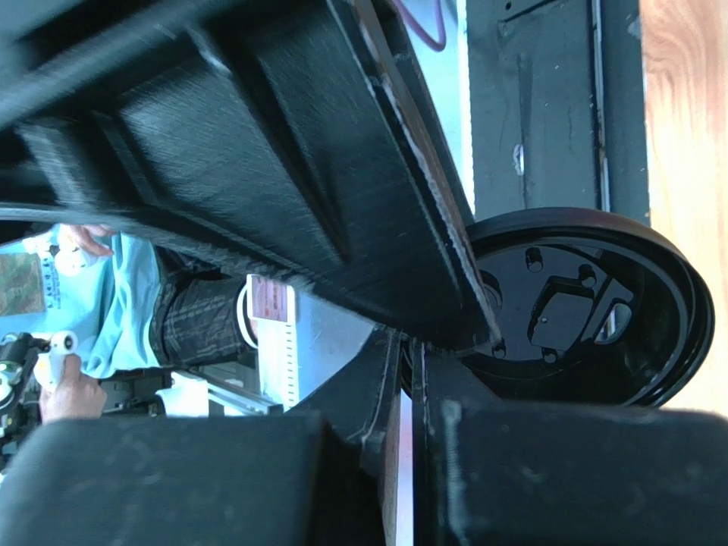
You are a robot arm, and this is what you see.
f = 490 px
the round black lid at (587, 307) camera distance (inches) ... 6
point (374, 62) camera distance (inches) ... 3
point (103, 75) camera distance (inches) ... 3
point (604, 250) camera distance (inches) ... 5
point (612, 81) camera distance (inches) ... 14
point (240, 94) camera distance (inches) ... 3
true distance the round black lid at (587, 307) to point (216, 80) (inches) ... 5
